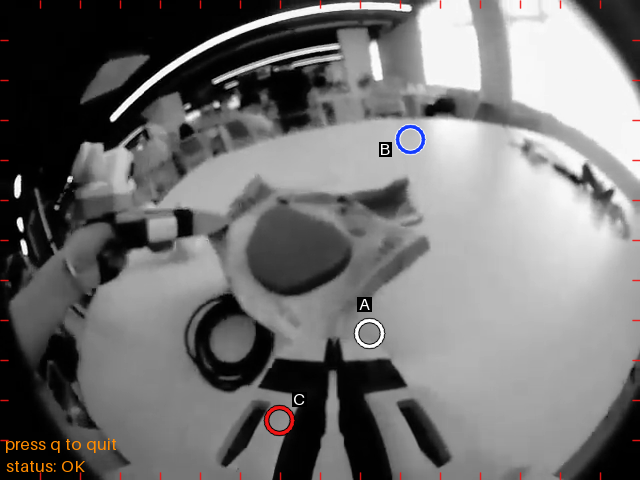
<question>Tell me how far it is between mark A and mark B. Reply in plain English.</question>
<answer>A string stretched from mark A to mark B would measure 60.8 cm.</answer>
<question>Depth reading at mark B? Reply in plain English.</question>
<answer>Relative to the camera, mark B sits at a depth of 57.7 cm.</answer>
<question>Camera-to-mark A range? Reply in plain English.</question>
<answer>Mark A appears at a camera distance of 18.8 cm.</answer>
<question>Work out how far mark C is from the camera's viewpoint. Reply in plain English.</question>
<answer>In camera coordinates, mark C has a depth of 4.7 cm.</answer>
